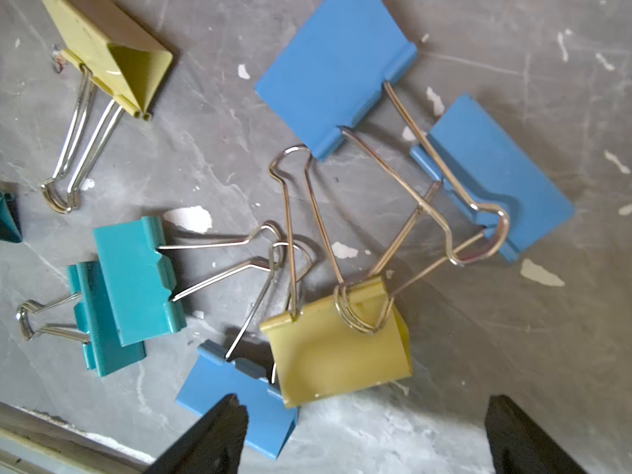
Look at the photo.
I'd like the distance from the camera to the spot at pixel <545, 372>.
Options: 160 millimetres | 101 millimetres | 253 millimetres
101 millimetres

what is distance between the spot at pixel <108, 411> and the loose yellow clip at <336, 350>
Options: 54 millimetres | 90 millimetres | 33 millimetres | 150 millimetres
150 millimetres

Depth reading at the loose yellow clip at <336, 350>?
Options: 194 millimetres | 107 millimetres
107 millimetres

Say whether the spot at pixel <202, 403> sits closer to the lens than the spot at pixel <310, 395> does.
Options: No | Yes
No

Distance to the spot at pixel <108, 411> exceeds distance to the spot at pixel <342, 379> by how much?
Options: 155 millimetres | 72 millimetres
72 millimetres

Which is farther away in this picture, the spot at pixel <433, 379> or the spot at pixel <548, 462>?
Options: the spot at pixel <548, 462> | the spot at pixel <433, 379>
the spot at pixel <433, 379>

